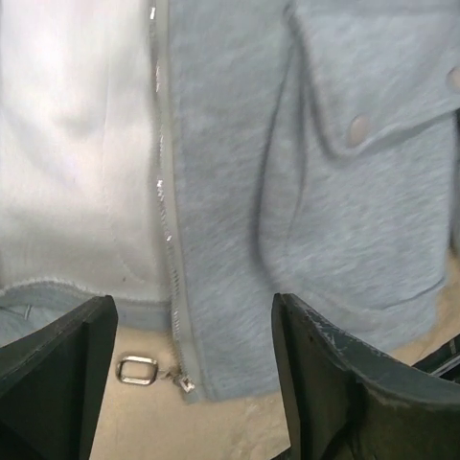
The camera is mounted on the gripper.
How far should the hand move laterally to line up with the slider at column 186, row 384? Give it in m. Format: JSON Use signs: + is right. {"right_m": -0.011}
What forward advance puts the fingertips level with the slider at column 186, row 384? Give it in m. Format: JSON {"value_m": 0.020}
